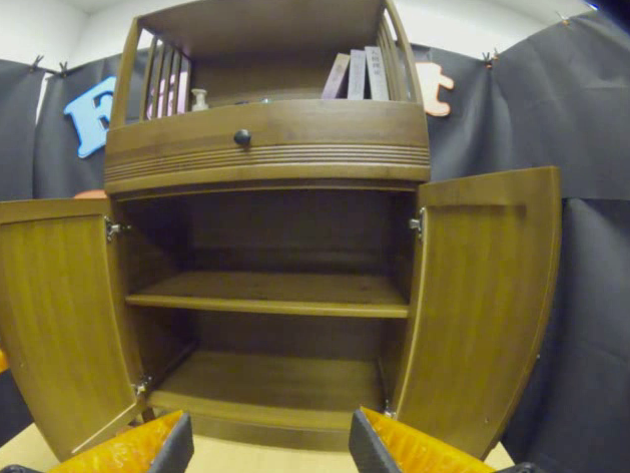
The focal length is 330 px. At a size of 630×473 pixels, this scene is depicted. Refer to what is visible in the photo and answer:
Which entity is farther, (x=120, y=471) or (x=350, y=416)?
(x=350, y=416)

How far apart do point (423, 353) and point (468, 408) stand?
157mm

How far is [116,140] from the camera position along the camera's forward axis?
1.563 ft

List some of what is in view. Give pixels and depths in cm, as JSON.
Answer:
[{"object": "shelf", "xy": [267, 293], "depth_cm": 57.9}, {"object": "shoe cabinet", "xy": [267, 154], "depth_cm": 47.2}, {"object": "bottom board", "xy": [267, 385], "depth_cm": 67.7}]

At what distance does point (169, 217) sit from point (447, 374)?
0.705 meters

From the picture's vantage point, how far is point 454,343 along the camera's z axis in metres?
0.332

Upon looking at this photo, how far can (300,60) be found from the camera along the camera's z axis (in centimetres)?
83.7

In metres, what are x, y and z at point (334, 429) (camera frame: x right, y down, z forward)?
(0.053, 0.436, 0.533)

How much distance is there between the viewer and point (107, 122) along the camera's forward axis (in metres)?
0.870

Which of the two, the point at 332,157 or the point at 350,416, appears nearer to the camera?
the point at 332,157

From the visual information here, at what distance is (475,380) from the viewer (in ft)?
0.877

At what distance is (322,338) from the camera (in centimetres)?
84.2

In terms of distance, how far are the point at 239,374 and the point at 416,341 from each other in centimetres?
49.0

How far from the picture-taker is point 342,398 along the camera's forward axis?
0.636m

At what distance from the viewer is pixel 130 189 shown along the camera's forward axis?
47.8cm

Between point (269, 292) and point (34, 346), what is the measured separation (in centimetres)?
42.9

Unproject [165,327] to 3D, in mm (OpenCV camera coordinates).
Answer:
(-363, 243, 683)

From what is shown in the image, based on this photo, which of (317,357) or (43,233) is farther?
(317,357)
